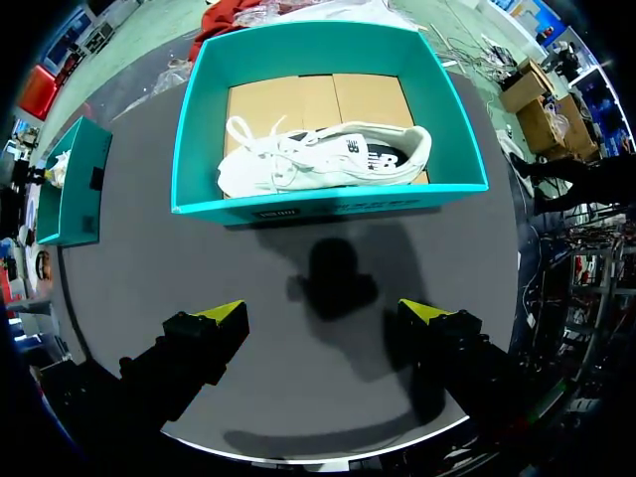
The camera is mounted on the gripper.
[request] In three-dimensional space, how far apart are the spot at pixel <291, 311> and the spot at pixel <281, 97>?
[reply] around 375mm
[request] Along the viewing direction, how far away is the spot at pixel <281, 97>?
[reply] around 332mm
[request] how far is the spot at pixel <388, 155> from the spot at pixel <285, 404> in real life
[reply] around 476mm
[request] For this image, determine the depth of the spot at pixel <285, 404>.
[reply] around 297mm
